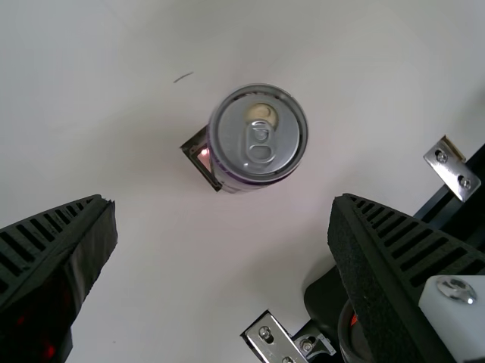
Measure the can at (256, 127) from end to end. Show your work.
Actual size ≈ 5.7 cm
Edge pixels: (250, 84), (265, 186)
Apparent size = √((265 - 250)² + (186 - 84)²) = 103 px
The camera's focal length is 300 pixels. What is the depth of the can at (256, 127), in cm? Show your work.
Distance from the camera = focal length × actual size / apparent size = 300 × 5.7 / 103 = 16.6 cm
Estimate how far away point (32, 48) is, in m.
0.300
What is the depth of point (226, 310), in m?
0.298
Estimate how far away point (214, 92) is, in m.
0.315
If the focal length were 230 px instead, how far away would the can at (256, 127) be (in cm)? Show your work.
Distance from the camera = focal length × actual size / apparent size = 230 × 5.7 / 103 = 12.7 cm
